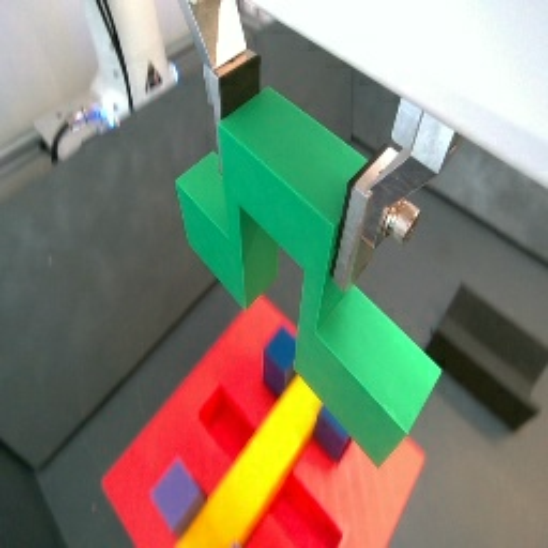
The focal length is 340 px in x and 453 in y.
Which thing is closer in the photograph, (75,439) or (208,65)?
(208,65)

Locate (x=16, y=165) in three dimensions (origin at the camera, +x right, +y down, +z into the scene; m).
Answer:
(-0.510, -0.168, 0.672)

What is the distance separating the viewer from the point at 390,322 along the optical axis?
17.5cm

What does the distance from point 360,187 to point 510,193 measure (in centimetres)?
54.2

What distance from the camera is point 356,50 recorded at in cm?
7.4

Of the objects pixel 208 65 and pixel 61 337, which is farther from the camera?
pixel 61 337

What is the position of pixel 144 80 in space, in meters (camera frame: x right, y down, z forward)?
(-0.202, -0.242, 0.547)

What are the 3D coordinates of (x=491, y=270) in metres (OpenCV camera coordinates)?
(0.344, -0.007, 0.511)

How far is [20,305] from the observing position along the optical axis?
1.199ft

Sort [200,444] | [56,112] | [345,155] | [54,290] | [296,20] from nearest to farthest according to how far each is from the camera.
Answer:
[296,20], [345,155], [200,444], [54,290], [56,112]

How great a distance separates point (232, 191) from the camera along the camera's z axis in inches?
6.69

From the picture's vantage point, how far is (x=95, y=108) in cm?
60.0

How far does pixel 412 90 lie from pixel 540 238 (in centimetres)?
58.4

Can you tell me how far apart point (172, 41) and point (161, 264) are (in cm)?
68.2

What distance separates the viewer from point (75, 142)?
629 mm

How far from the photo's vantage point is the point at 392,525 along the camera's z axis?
1.005ft

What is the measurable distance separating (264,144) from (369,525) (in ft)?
0.937

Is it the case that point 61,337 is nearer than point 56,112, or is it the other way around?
point 61,337

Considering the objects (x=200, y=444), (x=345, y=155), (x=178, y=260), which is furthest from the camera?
(x=178, y=260)

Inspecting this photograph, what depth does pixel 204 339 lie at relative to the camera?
0.462 m

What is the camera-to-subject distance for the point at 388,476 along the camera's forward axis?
0.326 meters

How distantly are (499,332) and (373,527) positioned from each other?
0.269 metres

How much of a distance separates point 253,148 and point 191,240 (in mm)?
121
